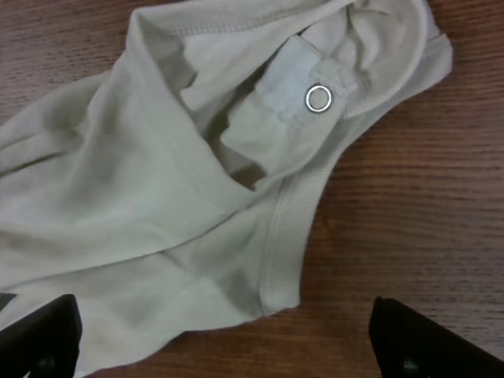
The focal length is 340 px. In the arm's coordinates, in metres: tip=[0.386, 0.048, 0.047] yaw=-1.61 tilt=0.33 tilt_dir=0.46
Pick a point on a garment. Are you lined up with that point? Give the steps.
Garment: pixel (129, 201)
Spot straight below the gripper: (248, 263)
Error right in the image ≈ -0.054 m
Error up in the image ≈ 0.021 m
Image right, in the arm's axes = (cos(yaw), sin(yaw)) = (cos(-1.61), sin(-1.61)) = (-0.039, -0.999)
Image up, in the arm's axes = (-sin(yaw), cos(yaw)) = (0.999, -0.039)
Move = error right · image right + error up · image up = -0.054 · (-0.039, -0.999) + 0.021 · (0.999, -0.039) = (0.023, 0.053) m
Target = tip + move = (0.386, 0.048) + (0.023, 0.053) = (0.409, 0.101) m
Length of the move = √(0.023² + 0.053²) = 0.058 m
Lined up (within 0.02 m)? 0.058 ≥ 0.02, so no
